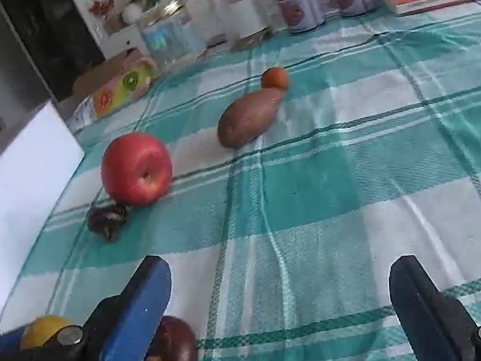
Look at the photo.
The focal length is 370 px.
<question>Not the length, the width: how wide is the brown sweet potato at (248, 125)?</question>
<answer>1.6 in</answer>
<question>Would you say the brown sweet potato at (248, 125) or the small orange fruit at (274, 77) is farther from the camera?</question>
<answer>the small orange fruit</answer>
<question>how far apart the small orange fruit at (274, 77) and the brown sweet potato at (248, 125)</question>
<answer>3.8 in</answer>
